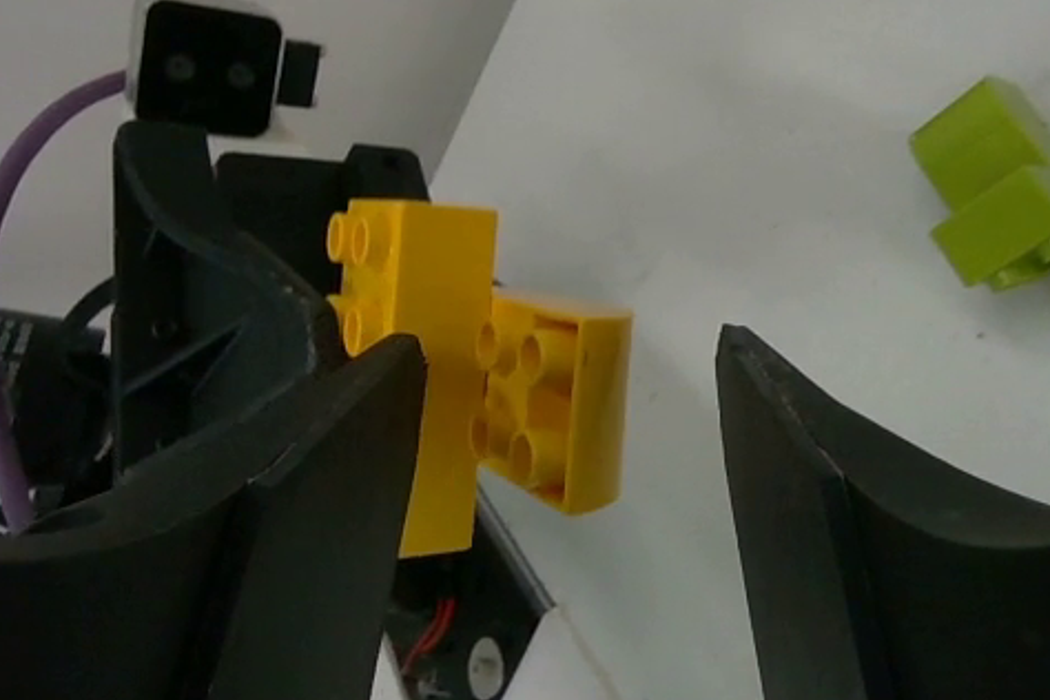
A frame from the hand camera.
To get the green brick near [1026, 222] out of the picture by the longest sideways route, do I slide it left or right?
left
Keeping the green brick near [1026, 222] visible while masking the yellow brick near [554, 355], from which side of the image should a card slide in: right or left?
left
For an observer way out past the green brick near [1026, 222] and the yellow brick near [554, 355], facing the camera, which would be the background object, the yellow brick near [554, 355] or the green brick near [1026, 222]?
the yellow brick
